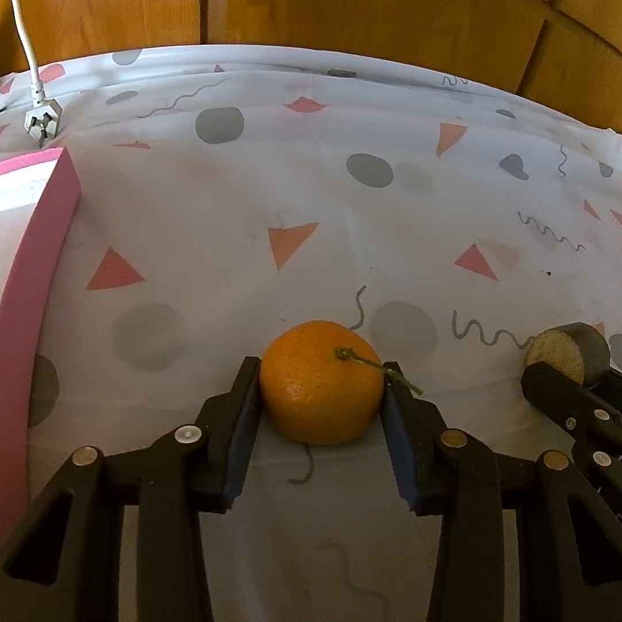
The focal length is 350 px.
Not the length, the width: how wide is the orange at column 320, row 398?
3.7 centimeters
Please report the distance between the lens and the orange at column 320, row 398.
9.4 centimeters
